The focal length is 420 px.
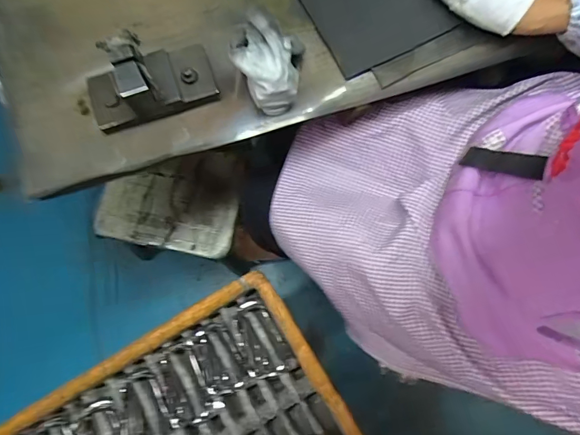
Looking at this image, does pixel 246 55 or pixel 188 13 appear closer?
pixel 246 55

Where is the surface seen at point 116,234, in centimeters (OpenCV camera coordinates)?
(-34.7, 3.5, 83.2)

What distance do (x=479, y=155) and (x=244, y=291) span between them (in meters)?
0.389

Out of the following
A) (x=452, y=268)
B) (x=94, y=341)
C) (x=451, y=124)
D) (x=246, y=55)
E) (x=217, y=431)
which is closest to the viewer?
(x=246, y=55)

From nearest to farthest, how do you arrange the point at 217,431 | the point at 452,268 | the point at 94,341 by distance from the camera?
1. the point at 452,268
2. the point at 217,431
3. the point at 94,341

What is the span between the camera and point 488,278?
40.9 centimetres

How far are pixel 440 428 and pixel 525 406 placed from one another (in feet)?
2.750

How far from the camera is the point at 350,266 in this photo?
1.727 ft

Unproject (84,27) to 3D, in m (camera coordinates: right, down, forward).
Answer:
(-0.237, -0.219, 0.470)

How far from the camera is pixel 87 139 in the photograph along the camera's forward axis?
1.488ft

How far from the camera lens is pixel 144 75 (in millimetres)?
388

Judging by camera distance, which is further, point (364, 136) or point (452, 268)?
point (364, 136)

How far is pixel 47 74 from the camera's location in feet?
1.516

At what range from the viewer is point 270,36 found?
0.403m

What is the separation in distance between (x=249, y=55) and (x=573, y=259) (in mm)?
320

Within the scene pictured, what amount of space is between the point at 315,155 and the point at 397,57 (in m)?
0.164

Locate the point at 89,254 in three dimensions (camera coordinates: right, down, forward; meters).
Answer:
(-0.651, 0.121, 1.344)

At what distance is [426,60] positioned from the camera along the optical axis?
476 millimetres

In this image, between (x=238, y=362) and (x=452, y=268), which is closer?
(x=452, y=268)

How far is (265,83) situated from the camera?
402 millimetres

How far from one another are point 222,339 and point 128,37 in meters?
0.460

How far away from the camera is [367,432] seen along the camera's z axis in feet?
3.706
